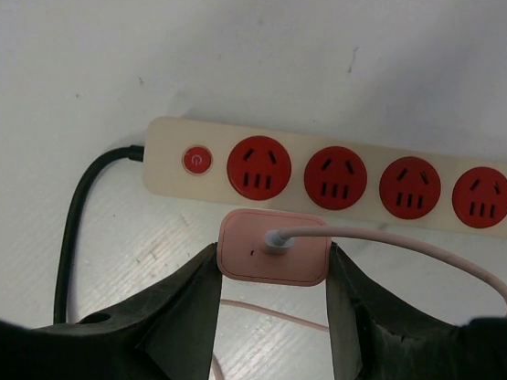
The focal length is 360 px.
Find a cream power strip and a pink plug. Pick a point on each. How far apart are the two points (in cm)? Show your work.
Cream power strip: at (353, 149), depth ≈ 21.0 cm
Pink plug: at (273, 248), depth ≈ 12.8 cm
Difference in the image plane ≈ 6.6 cm
Depth difference = 21.0 − 12.8 = 8.2 cm
Distance = √(difference in the image plane² + depth difference²) = √(6.6² + 8.2²) = 10.5 cm
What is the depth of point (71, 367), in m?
0.050
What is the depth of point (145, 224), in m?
0.234
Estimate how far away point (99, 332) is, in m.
0.063
